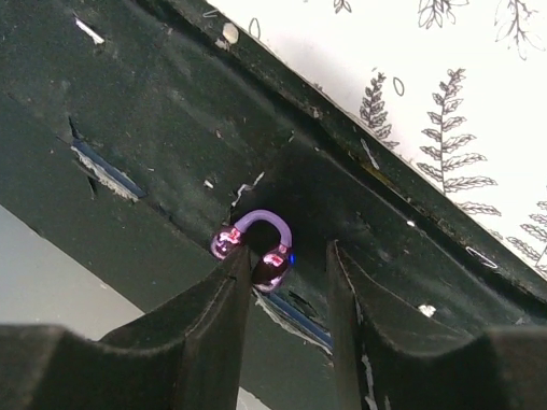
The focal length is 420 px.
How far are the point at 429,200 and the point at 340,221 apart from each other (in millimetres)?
30

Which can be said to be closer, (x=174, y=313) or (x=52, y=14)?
(x=174, y=313)

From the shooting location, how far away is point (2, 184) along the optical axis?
18.9 centimetres

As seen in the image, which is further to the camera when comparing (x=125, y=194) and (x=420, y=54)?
(x=125, y=194)

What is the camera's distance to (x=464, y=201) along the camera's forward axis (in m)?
0.121

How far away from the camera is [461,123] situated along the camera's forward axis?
0.364ft

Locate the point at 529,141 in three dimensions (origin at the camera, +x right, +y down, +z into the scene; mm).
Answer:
(67, -17, 107)

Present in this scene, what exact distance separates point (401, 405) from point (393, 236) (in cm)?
8.8

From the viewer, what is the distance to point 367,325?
8.1 cm

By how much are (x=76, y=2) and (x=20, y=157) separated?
0.072 m

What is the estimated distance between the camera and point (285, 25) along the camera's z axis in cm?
11.5

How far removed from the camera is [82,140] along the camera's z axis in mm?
163

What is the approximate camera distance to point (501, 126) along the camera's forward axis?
0.108 m

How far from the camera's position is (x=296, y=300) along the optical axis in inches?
6.42

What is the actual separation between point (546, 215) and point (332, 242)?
0.065 m

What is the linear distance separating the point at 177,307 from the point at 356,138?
72mm

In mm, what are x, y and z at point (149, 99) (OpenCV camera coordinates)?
(-42, -36, 146)

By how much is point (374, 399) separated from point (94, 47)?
138 mm

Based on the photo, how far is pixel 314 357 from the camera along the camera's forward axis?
172 millimetres

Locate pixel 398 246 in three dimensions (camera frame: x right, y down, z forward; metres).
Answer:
(0.042, 0.014, 0.139)

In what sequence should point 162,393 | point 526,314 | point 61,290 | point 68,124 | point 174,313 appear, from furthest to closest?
point 61,290 → point 68,124 → point 526,314 → point 174,313 → point 162,393

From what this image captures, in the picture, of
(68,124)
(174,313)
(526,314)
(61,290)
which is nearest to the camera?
(174,313)
